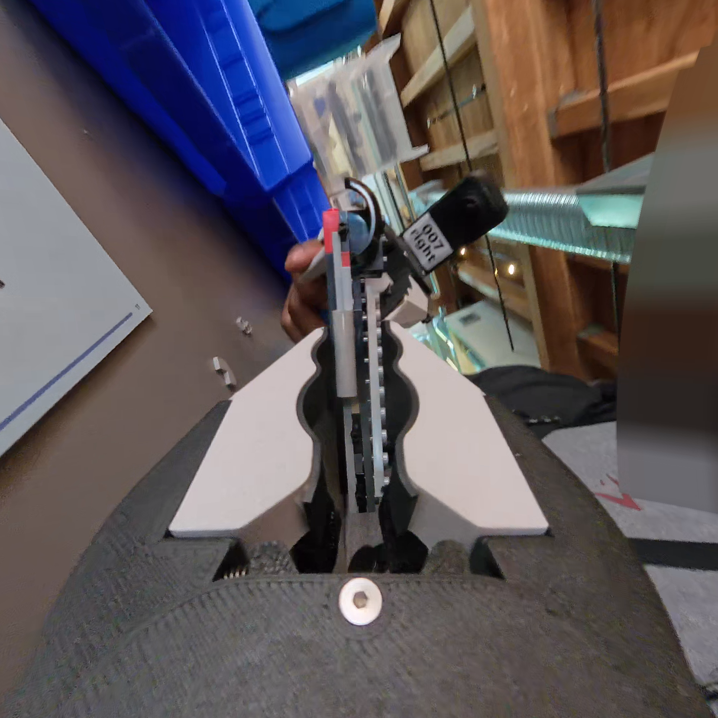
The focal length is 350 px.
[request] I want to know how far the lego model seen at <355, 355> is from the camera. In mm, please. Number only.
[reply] 134
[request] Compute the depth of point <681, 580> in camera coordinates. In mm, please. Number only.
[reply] 218
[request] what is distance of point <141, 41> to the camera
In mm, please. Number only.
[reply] 190
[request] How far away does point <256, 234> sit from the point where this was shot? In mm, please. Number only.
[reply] 385
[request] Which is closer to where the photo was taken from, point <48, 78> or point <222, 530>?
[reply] point <222, 530>
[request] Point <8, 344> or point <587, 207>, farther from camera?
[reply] point <587, 207>
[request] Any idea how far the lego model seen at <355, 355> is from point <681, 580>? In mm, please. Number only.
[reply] 264
